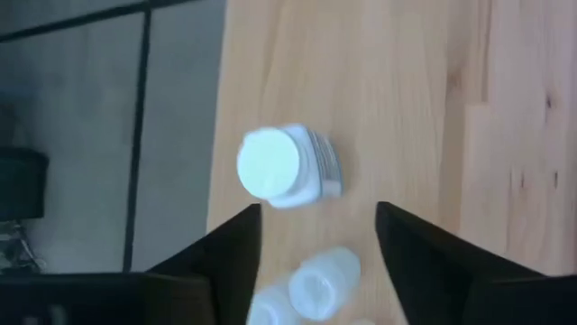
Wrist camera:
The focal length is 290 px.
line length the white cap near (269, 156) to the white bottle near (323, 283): 3 inches.
